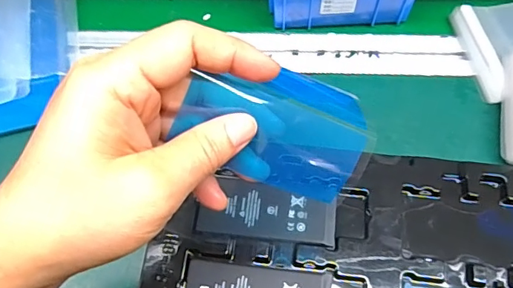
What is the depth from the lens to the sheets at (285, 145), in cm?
22.2
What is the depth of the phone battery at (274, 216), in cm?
33.9
